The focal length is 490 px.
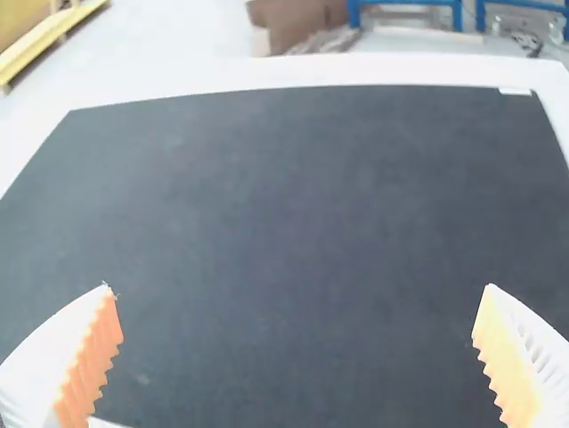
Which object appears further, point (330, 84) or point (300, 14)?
point (300, 14)

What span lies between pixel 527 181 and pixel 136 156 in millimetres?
632

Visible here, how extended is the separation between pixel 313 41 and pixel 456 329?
2789mm

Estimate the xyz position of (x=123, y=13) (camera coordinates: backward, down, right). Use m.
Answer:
(-4.403, -2.075, -1.668)

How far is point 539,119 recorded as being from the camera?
0.728 m

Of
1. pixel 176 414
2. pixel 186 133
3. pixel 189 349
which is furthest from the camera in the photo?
pixel 186 133

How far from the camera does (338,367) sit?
0.464 m

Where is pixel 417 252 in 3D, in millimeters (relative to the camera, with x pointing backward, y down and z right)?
(-558, 45, 155)

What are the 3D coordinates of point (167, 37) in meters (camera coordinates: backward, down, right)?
(-3.549, -1.403, -0.924)

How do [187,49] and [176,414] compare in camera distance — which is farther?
[187,49]

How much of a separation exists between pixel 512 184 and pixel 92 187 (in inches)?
25.85

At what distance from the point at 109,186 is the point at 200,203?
0.187m

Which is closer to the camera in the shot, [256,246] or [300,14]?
[256,246]

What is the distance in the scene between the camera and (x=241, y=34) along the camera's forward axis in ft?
10.661

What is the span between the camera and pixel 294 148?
2.468 ft

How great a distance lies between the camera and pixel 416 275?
533mm

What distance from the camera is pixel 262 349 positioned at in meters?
0.494

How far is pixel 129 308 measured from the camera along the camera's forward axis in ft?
1.838

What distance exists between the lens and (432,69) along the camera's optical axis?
2.954ft

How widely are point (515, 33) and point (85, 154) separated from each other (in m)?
3.177

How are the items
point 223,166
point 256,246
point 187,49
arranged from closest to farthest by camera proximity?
point 256,246 → point 223,166 → point 187,49

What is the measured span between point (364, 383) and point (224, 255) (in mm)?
247

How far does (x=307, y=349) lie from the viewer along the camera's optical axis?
1.594 ft
